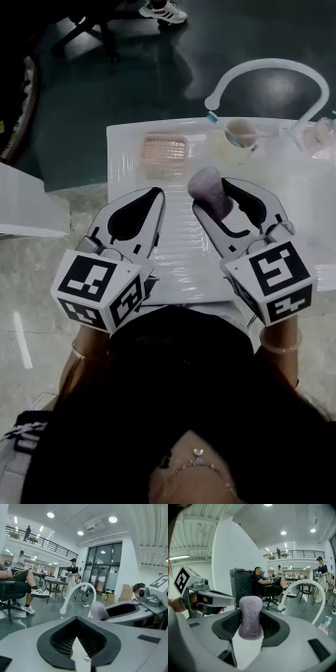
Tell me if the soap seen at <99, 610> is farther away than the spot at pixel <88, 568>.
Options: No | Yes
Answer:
No
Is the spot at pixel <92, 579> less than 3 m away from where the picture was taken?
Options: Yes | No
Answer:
No
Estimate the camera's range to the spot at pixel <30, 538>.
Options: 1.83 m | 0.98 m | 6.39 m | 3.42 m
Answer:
3.42 m
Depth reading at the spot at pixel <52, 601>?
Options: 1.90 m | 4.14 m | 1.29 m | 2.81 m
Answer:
1.90 m
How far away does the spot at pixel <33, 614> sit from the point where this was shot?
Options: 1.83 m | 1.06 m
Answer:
1.06 m
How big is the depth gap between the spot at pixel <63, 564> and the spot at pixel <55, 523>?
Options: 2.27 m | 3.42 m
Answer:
2.27 m
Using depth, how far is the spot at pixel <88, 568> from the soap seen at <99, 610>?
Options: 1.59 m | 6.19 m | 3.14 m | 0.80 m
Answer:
6.19 m
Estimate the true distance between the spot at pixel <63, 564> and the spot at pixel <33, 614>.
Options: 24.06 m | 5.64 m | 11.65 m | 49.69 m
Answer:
5.64 m
